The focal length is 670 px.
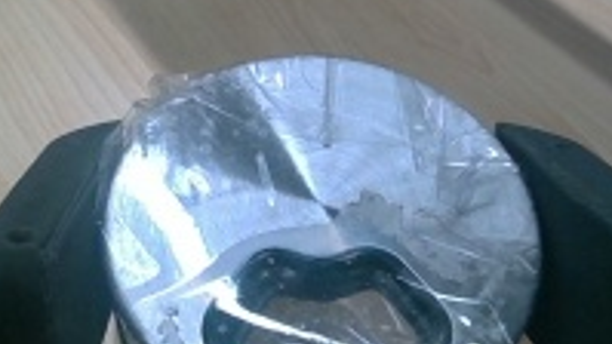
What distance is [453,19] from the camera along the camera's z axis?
480mm

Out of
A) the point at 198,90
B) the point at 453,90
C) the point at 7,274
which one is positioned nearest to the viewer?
the point at 7,274

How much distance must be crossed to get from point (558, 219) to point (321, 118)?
3.3 centimetres

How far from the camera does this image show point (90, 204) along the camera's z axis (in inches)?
3.24

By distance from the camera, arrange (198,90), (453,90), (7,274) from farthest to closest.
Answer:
(453,90), (198,90), (7,274)

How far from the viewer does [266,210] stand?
84mm

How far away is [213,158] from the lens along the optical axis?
8.8cm

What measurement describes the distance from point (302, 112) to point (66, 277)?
0.126 feet

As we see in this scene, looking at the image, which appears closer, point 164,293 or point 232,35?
point 164,293

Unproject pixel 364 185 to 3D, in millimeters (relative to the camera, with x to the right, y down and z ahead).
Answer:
(7, 2, 88)

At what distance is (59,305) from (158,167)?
0.023m

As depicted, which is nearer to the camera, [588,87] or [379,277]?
[379,277]

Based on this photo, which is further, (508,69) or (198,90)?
(508,69)

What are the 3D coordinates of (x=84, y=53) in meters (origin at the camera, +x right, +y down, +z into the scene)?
(-0.154, -0.082, 0.450)

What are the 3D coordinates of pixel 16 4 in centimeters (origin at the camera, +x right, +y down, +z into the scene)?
(-21.7, -12.5, 47.8)

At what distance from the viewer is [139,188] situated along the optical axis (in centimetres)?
8.5

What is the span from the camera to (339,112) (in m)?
0.094

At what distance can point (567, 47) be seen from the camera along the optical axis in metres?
0.465

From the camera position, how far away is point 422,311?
8.0 cm

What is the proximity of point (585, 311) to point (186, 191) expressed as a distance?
5.1 cm

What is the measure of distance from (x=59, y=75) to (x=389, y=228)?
401 mm

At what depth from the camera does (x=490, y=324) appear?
80mm

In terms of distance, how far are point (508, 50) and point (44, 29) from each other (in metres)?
0.326
